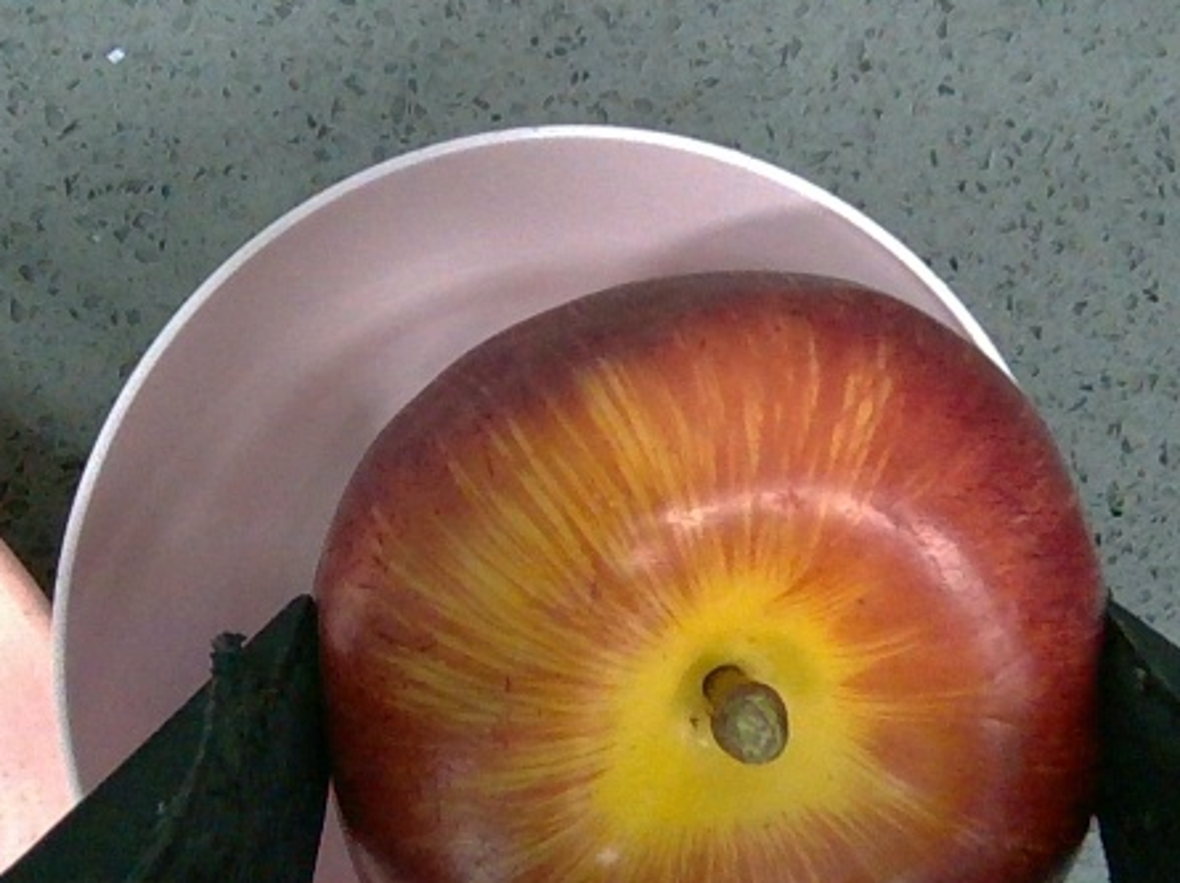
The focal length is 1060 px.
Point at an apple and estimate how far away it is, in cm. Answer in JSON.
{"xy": [711, 587], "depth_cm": 8.3}
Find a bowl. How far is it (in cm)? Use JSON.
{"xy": [245, 417], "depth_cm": 13.0}
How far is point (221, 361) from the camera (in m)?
0.12
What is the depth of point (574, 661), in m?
0.08
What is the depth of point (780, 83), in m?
0.18
